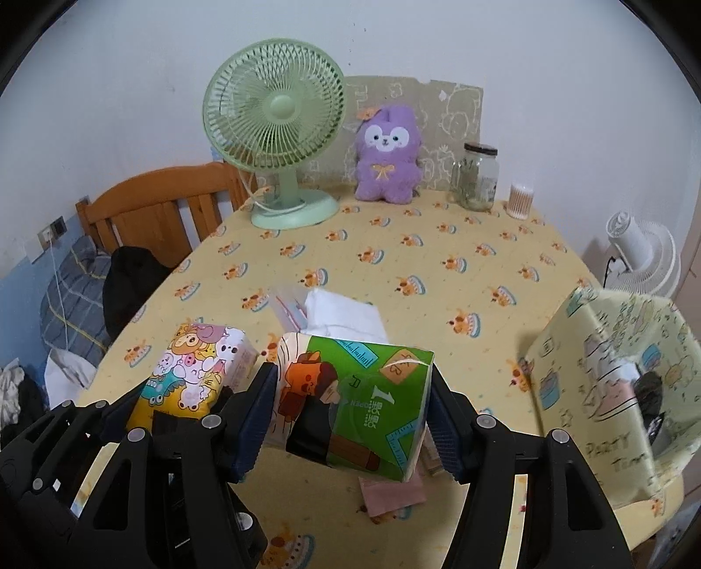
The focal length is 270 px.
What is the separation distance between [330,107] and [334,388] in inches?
15.46

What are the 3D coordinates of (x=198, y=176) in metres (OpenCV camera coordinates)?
(-0.415, -0.343, 0.607)

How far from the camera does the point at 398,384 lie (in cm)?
9.3

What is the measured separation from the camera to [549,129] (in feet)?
1.38

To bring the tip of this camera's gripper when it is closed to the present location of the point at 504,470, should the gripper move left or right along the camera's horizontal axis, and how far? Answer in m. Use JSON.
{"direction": "right", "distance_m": 0.039}

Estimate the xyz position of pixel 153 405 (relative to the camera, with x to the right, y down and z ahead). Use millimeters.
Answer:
(-95, 51, 98)

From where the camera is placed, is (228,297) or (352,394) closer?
(352,394)

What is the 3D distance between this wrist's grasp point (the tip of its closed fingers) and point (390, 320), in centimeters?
15.1

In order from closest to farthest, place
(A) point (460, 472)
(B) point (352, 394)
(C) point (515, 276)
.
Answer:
1. (A) point (460, 472)
2. (B) point (352, 394)
3. (C) point (515, 276)

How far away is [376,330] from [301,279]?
0.14 meters

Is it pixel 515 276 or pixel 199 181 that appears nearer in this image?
pixel 515 276

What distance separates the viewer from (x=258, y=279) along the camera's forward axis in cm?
33.8

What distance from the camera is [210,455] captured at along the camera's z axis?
58 mm

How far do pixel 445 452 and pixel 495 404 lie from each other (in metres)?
0.15

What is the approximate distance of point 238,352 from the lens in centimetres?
12.4

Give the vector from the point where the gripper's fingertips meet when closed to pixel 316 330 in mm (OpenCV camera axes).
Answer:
(-23, -15, 59)

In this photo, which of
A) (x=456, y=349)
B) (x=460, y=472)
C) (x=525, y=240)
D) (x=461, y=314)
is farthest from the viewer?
(x=525, y=240)

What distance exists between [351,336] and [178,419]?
0.435 ft

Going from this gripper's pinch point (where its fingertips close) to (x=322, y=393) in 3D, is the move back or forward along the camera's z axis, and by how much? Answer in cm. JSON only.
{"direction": "back", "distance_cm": 2.9}

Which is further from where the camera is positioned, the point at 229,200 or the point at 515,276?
the point at 229,200

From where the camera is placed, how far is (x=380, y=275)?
0.33m

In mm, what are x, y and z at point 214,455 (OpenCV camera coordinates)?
(-38, 44, 60)

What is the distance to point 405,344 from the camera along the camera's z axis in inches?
9.75

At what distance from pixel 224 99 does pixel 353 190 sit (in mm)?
376

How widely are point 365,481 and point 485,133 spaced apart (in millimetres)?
680

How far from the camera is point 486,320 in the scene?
26.5cm

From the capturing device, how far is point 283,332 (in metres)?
0.27
